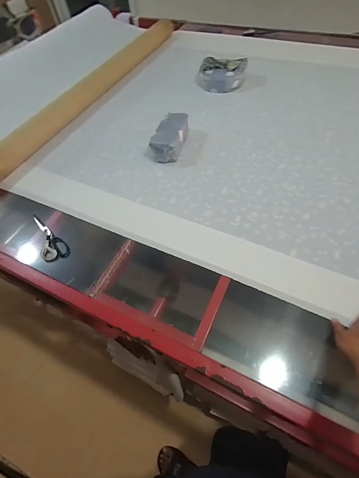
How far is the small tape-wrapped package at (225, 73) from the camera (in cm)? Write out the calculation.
Endpoints: (197, 74), (244, 74)
True size: about 24.1 cm
Apparent size = 244 - 197 = 47 px
Focal length: about 250 px
Distance from the camera = focal length * true size / apparent size = 250 * 24.1 / 47 = 128.2 cm
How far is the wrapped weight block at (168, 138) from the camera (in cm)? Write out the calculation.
Endpoints: (179, 112), (158, 162)
True size: about 22.1 cm
Apparent size = sqrt((179 - 158)^2 + (162 - 112)^2) = 54 px
Distance from the camera = focal length * true size / apparent size = 250 * 22.1 / 54 = 102.3 cm
